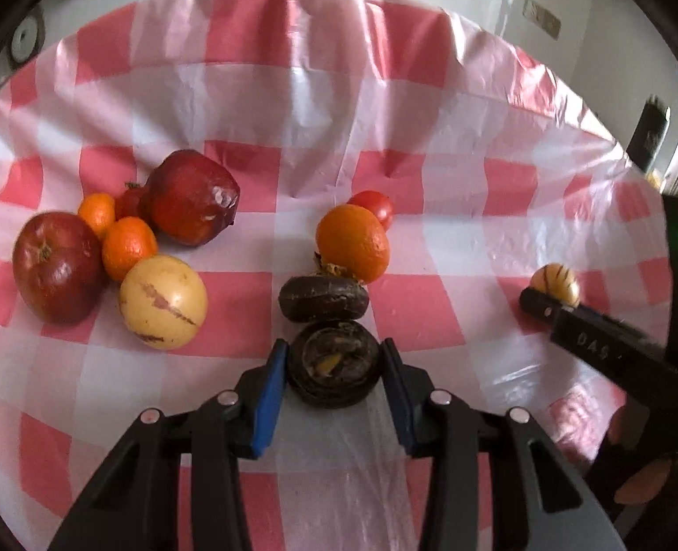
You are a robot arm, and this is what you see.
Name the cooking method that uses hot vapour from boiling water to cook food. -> Steaming
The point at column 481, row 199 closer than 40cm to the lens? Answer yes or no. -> yes
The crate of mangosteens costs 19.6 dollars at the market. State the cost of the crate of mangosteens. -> 19.6 dollars
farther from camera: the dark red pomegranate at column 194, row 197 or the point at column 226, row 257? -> the point at column 226, row 257
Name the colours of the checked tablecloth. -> Red and white
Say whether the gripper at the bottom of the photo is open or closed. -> Partly open, around a dark round fruit
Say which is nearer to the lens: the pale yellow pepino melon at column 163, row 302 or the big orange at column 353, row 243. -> the pale yellow pepino melon
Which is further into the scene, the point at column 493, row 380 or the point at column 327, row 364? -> the point at column 493, row 380
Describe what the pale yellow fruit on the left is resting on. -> The pale yellow fruit is on the checked tablecloth.
